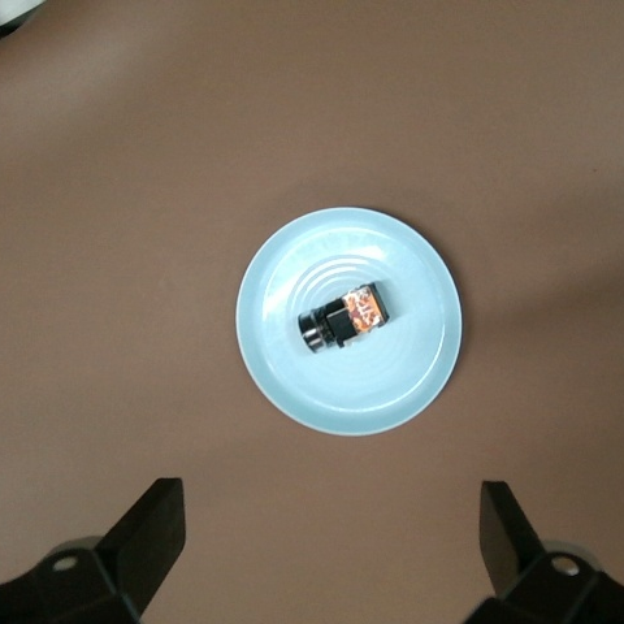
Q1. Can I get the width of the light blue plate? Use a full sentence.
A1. The estimated width of the light blue plate is 7.2 inches.

